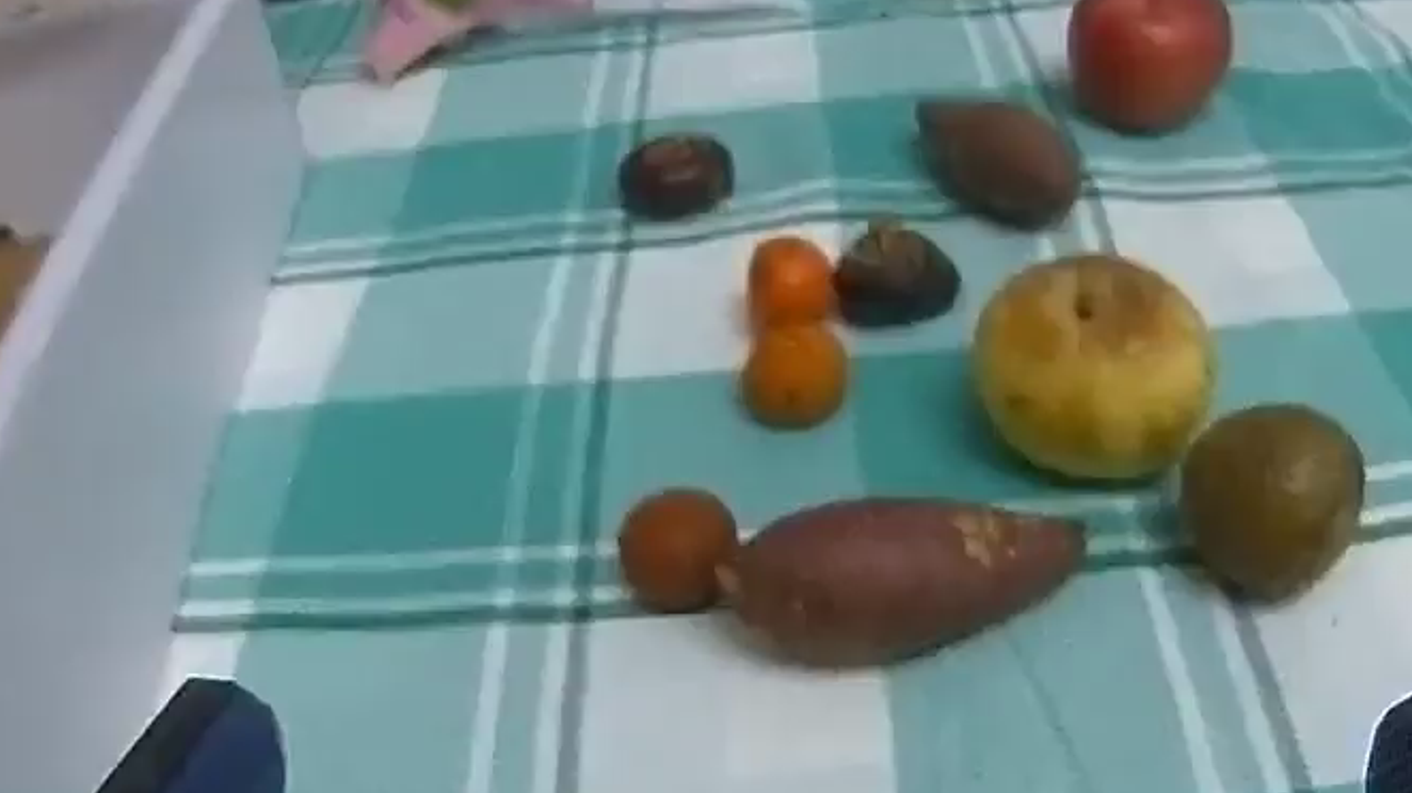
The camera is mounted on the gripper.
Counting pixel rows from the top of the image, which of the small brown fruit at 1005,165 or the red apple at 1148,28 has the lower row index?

the red apple

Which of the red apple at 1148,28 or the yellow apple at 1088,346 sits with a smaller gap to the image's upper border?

the red apple

